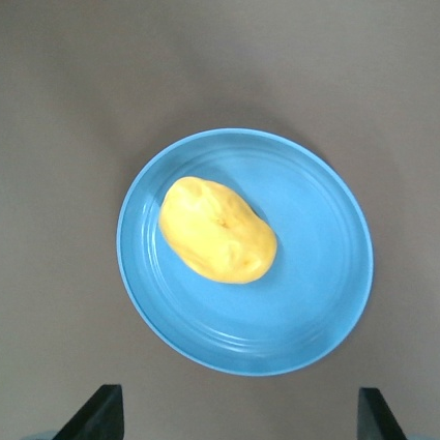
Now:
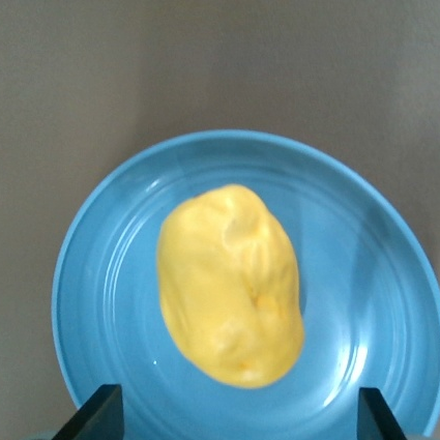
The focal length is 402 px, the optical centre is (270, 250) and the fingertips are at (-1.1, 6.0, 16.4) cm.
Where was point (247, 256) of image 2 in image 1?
[205, 206]
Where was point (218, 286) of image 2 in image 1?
[203, 231]
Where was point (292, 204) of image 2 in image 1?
[216, 168]
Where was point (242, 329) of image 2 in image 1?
[229, 243]
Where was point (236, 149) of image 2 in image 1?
[166, 163]
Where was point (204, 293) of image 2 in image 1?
[199, 239]
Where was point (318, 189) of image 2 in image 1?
[223, 150]
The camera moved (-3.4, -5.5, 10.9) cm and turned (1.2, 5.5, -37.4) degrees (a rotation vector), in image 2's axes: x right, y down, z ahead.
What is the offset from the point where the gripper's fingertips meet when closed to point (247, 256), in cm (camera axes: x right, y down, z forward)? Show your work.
Same point in image 1: (205, 206)
Lens distortion: small
With the camera's turn undone = (205, 206) rotated by (-1.2, -5.5, 37.4) degrees = (206, 170)
Parallax in y = 170 - 256 = -86 px
Pixels from centre = 170 - 250 = -80 px
Depth = (focal length · move down - pixels from centre · move ahead) / parallax = (402 · (-5.5) - (-80) · 10.9) / (-86) = (-2211 - (-872)) / (-86) = -1339 / (-86) = 15.6 cm
Right of the camera = (x - centre x) · depth / focal length = (247 - 270) · 15.6 / 402 = -0.9 cm
Down from the camera = (y - centre y) · depth / focal length = (256 - 250) · 15.6 / 402 = 0.2 cm
From the fingertips = (right, down, depth) - fingertips = (-0.9, 0.2, 15.6) - (-1.1, 6.0, 16.4) = (0.2, -5.8, -0.8) cm
Is that point where the fingertips would close? no
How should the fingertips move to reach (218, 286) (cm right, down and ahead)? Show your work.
Same point in image 1: (203, 231)
Lens distortion: small
With the camera's turn undone = (203, 231) rotated by (-1.2, -5.5, 37.4) degrees = (189, 189)
Parallax in y = 189 - 286 = -97 px
Pixels from centre = 189 - 250 = -61 px
Depth = (focal length · move down - pixels from centre · move ahead) / parallax = (402 · (-5.5) - (-61) · 10.9) / (-97) = (-2211 - (-664.9)) / (-97) = -1546.1 / (-97) = 15.9 cm
Right of the camera = (x - centre x) · depth / focal length = (218 - 270) · 15.9 / 402 = -2.1 cm
Down from the camera = (y - centre y) · depth / focal length = (286 - 250) · 15.9 / 402 = 1.4 cm
From the fingertips = (right, down, depth) - fingertips = (-2.1, 1.4, 15.9) - (-1.1, 6.0, 16.4) = (-1.0, -4.6, -0.5) cm
Is that point where the fingertips would close? no
